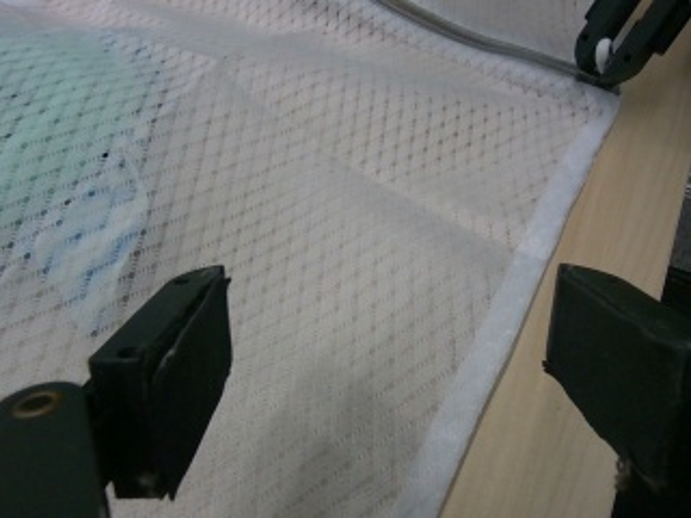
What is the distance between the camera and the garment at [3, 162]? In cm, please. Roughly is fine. 16 cm
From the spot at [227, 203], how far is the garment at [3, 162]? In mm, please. 75 mm
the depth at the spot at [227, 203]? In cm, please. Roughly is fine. 17 cm
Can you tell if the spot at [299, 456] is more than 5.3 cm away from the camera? yep
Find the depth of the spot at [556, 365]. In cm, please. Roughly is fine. 9 cm
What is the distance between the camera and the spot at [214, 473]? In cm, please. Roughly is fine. 13 cm
